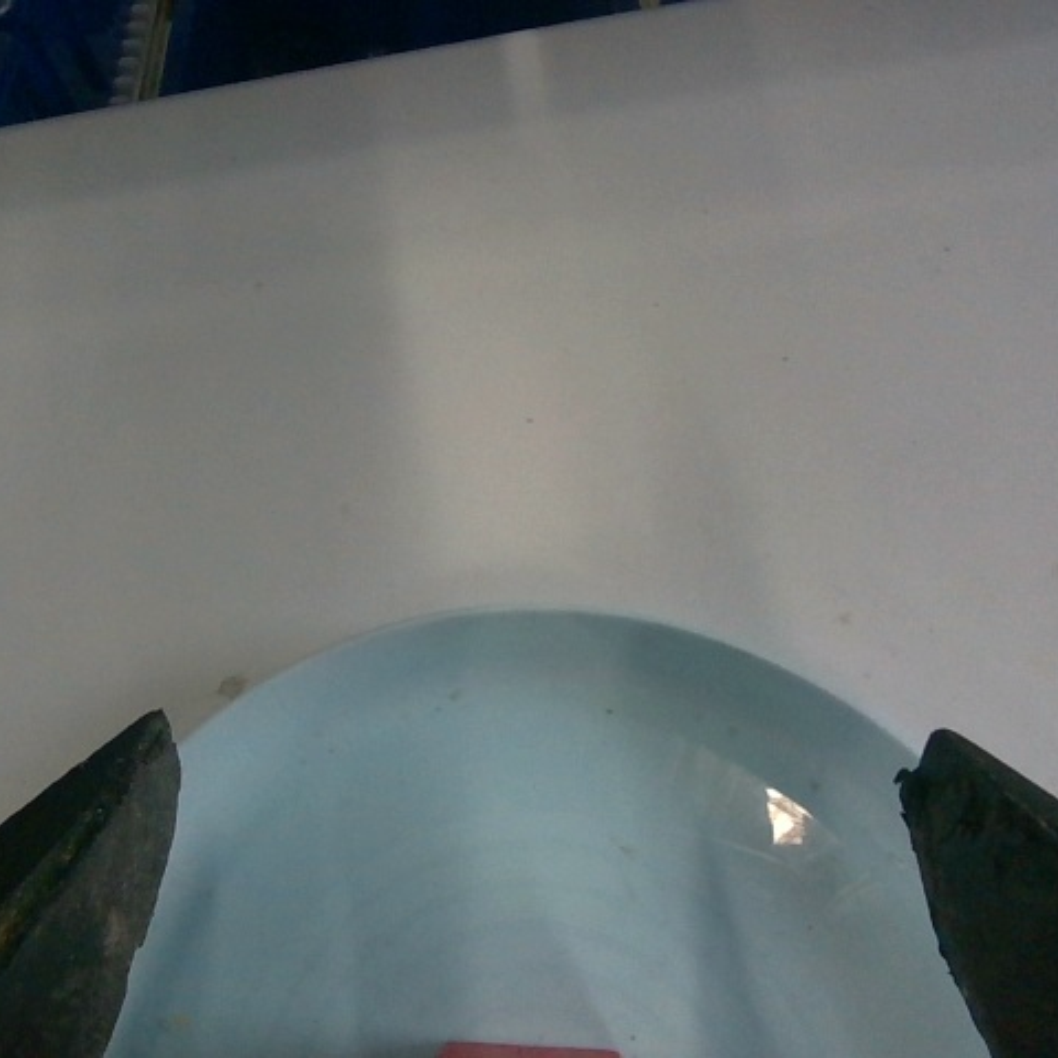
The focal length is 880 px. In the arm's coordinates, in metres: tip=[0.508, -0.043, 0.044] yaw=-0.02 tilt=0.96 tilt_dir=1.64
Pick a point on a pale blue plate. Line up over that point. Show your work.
Pale blue plate: pixel (514, 827)
Where the gripper would land: (558, 820)
Offset right in the image: about -0.008 m
Offset up in the image: about -0.001 m
Image right, in the arm's axes = (cos(yaw), sin(yaw)) = (cos(-0.02), sin(-0.02)) = (1.000, -0.020)
Image up, in the arm's axes = (-sin(yaw), cos(yaw)) = (0.020, 1.000)
Move = offset right * image right + offset up * image up = -0.008 * (1.000, -0.020) + (-0.001) * (0.020, 1.000) = (-0.008, -0.001) m
New position = tip + move = (0.508, -0.043) + (-0.008, -0.001) = (0.500, -0.044) m
Distance to move = sqrt((-0.008)^2 + (-0.001)^2) = 0.008 m
Lined up before the move (within 0.02 m)? 0.008 < 0.02, so yes
